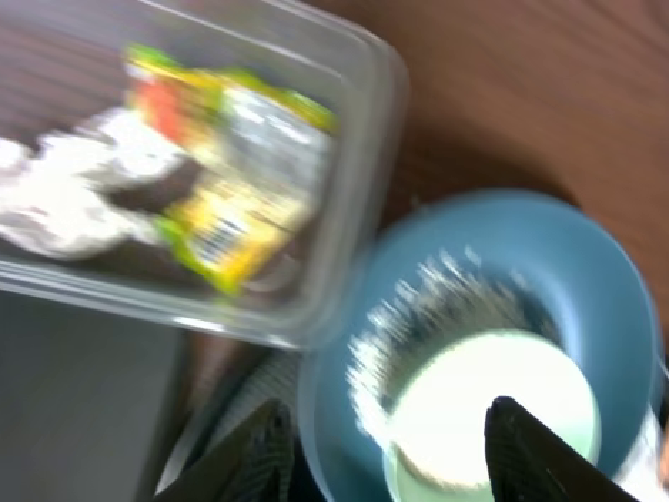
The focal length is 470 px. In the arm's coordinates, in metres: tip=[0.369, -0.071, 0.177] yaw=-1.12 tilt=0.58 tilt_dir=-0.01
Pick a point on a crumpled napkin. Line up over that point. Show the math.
Crumpled napkin: at (39, 200)
Spot straight below the gripper: (310, 342)
Error right in the image: about -0.127 m
Error up in the image: about 0.067 m
Image right, in the arm's axes = (cos(yaw), sin(yaw)) = (cos(-1.12), sin(-1.12)) = (0.436, -0.900)
Image up, in the arm's axes = (-sin(yaw), cos(yaw)) = (0.900, 0.436)
Move = error right * image right + error up * image up = -0.127 * (0.436, -0.900) + 0.067 * (0.900, 0.436) = (0.005, 0.144) m
Goal = tip + move = (0.369, -0.071) + (0.005, 0.144) = (0.374, 0.073) m
Distance to move = sqrt(0.005^2 + 0.144^2) = 0.144 m
Lined up before the move (within 0.02 m)? 0.144 >= 0.02, so no
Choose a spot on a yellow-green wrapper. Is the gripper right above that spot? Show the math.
Yellow-green wrapper: at (238, 163)
Spot straight below the gripper: (310, 342)
Error right in the image: about -0.036 m
Error up in the image: about 0.087 m
Image right, in the arm's axes = (cos(yaw), sin(yaw)) = (cos(-1.12), sin(-1.12)) = (0.436, -0.900)
Image up, in the arm's axes = (-sin(yaw), cos(yaw)) = (0.900, 0.436)
Move = error right * image right + error up * image up = -0.036 * (0.436, -0.900) + 0.087 * (0.900, 0.436) = (0.063, 0.070) m
Goal = tip + move = (0.369, -0.071) + (0.063, 0.070) = (0.432, -0.001) m
Distance to move = sqrt(0.063^2 + 0.070^2) = 0.094 m
Lined up (within 0.02 m)? 0.094 >= 0.02, so no
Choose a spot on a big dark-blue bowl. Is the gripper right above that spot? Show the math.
Big dark-blue bowl: at (601, 298)
Spot straight below the gripper: (310, 342)
Error right in the image: about 0.170 m
Error up in the image: about 0.021 m
Image right, in the arm's axes = (cos(yaw), sin(yaw)) = (cos(-1.12), sin(-1.12)) = (0.436, -0.900)
Image up, in the arm's axes = (-sin(yaw), cos(yaw)) = (0.900, 0.436)
Move = error right * image right + error up * image up = 0.170 * (0.436, -0.900) + 0.021 * (0.900, 0.436) = (0.093, -0.144) m
Goal = tip + move = (0.369, -0.071) + (0.093, -0.144) = (0.462, -0.215) m
Distance to move = sqrt(0.093^2 + (-0.144)^2) = 0.171 m
Lined up (within 0.02 m)? 0.171 >= 0.02, so no
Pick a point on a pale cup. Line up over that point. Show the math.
Pale cup: at (461, 397)
Spot straight below the gripper: (310, 342)
Error right in the image: about 0.083 m
Error up in the image: about -0.032 m
Image right, in the arm's axes = (cos(yaw), sin(yaw)) = (cos(-1.12), sin(-1.12)) = (0.436, -0.900)
Image up, in the arm's axes = (-sin(yaw), cos(yaw)) = (0.900, 0.436)
Move = error right * image right + error up * image up = 0.083 * (0.436, -0.900) + (-0.032) * (0.900, 0.436) = (0.007, -0.089) m
Goal = tip + move = (0.369, -0.071) + (0.007, -0.089) = (0.376, -0.160) m
Distance to move = sqrt(0.007^2 + (-0.089)^2) = 0.089 m
Lined up before the move (within 0.02 m)? 0.089 >= 0.02, so no
